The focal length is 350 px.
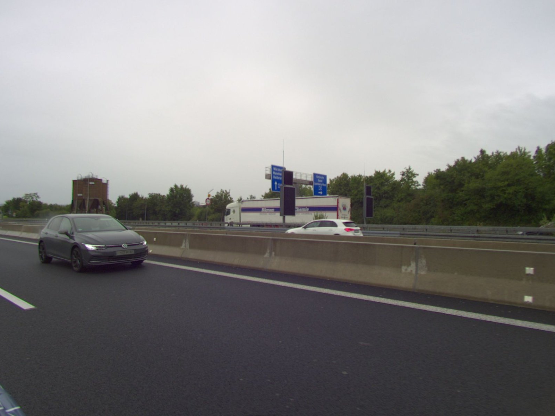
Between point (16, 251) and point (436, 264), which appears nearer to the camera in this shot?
point (436, 264)

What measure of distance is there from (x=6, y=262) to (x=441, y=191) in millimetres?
61667

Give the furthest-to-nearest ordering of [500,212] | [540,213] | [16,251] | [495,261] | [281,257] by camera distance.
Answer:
[500,212] → [540,213] → [16,251] → [281,257] → [495,261]

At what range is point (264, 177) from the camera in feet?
153

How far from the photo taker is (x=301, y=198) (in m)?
37.3

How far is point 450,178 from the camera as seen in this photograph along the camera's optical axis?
5311 cm

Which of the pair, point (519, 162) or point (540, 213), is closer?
point (540, 213)

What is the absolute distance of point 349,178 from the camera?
74448 mm

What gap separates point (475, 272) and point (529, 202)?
154ft

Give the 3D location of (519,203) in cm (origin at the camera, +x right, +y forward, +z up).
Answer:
(2959, 4412, 58)

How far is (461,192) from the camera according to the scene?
50.0 m

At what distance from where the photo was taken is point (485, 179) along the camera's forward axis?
4906 centimetres

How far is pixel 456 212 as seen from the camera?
169ft

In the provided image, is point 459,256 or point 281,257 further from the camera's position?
point 281,257

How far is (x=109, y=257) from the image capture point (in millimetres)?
9503

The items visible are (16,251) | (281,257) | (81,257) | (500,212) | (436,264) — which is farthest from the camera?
(500,212)

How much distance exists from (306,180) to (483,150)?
86.7ft

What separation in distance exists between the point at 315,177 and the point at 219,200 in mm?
29098

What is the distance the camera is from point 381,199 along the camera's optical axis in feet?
216

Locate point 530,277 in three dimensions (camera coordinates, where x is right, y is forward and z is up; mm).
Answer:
(3823, 5467, -1028)

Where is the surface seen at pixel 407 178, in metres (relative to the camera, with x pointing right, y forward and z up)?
(22.58, 61.86, 5.03)

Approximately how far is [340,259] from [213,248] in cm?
407

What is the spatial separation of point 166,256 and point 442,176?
169 feet
